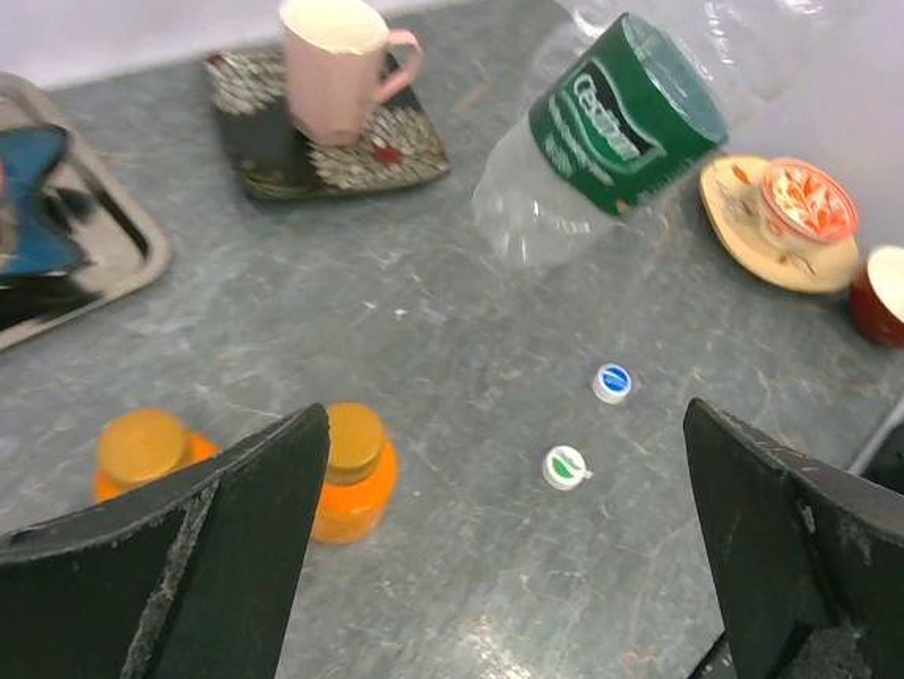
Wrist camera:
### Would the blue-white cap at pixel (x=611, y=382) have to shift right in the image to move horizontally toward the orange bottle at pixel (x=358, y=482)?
No.

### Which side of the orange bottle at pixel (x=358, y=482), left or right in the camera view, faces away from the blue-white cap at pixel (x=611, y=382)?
Left.

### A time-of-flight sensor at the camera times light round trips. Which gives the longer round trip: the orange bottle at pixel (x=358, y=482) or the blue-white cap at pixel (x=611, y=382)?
The blue-white cap.

